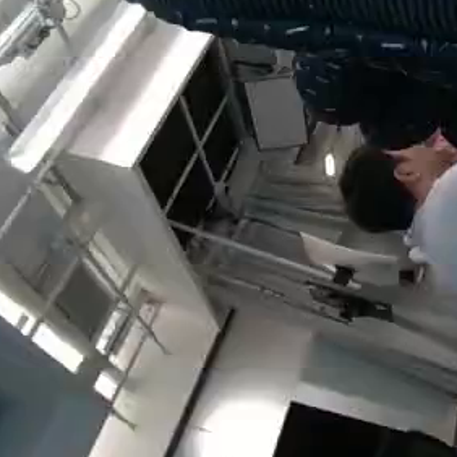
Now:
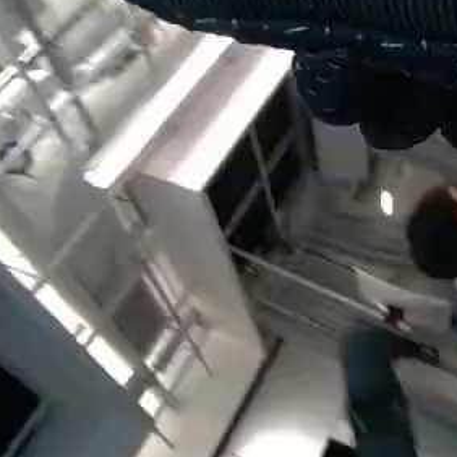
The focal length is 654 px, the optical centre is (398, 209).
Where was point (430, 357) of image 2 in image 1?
[382, 312]
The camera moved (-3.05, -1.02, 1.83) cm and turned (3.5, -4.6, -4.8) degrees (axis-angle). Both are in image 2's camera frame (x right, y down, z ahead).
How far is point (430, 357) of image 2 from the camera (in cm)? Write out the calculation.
Match in image 1: (382, 312)
Lens distortion: small
Without the rotation = (382, 312) rotated by (-3.5, 4.6, 4.8) degrees = (424, 354)
Parallax in x = 424 - 430 = -6 px, too small to triangulate
Depth ≈ 398.9 cm
